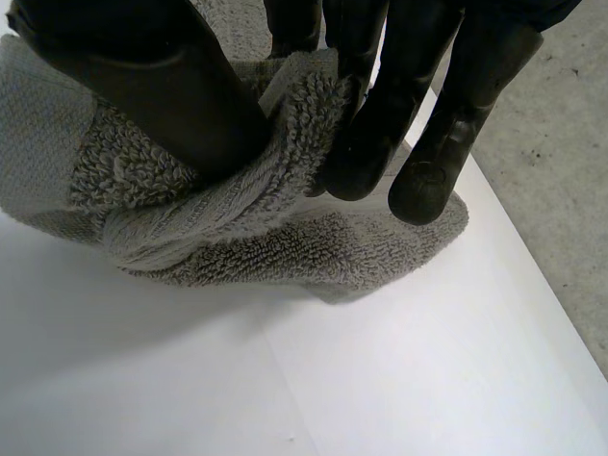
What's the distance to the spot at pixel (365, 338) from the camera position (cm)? 21.2
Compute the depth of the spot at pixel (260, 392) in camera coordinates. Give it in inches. 6.0
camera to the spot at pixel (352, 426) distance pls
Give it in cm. 17.7
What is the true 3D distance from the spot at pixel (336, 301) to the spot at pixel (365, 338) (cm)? 2.7
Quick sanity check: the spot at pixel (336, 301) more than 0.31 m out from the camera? no
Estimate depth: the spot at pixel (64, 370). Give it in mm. 112
